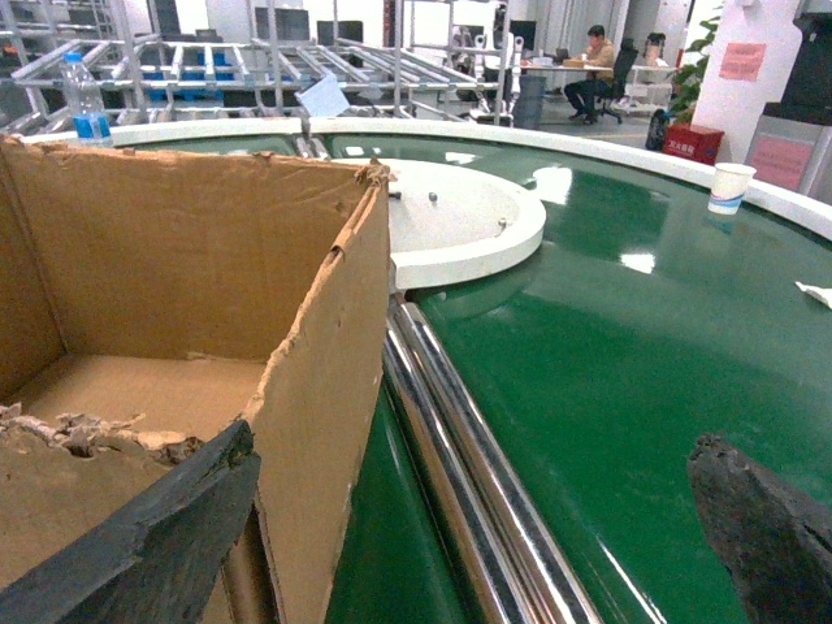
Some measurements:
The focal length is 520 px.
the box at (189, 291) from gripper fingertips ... 42.3 centimetres.
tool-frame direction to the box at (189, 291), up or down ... Down.
